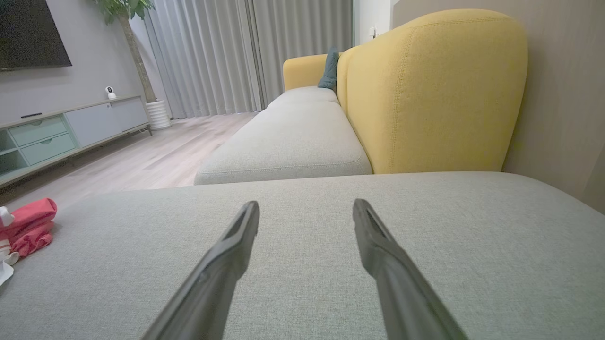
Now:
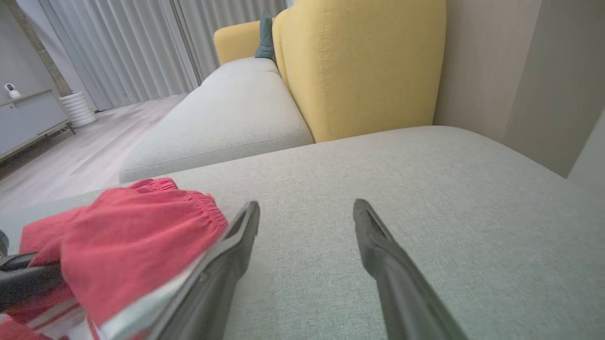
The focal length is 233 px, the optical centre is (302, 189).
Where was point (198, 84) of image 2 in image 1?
[262, 105]
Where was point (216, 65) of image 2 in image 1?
[280, 90]
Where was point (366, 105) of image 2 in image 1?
[434, 144]
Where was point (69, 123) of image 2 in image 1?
[148, 126]
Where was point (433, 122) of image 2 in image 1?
[502, 168]
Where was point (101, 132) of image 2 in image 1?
[173, 137]
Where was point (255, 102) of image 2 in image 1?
[319, 128]
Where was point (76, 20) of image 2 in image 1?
[170, 41]
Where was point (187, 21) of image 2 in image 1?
[261, 51]
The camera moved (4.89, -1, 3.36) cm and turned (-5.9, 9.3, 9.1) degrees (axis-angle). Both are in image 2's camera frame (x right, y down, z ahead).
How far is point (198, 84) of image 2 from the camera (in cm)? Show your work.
Match in image 1: (262, 105)
Lens distortion: small
With the camera's turn undone = (262, 105) rotated by (5.9, -9.3, -9.1) degrees = (203, 83)
Parallax in x = 203 - 198 = 5 px, too small to triangulate
Depth by eye ≈ 340.3 cm
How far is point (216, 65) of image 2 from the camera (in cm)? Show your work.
Match in image 1: (280, 90)
Lens distortion: small
With the camera's turn undone = (280, 90) rotated by (5.9, -9.3, -9.1) degrees = (220, 64)
Parallax in x = 220 - 216 = 4 px, too small to triangulate
Depth by eye ≈ 335.1 cm
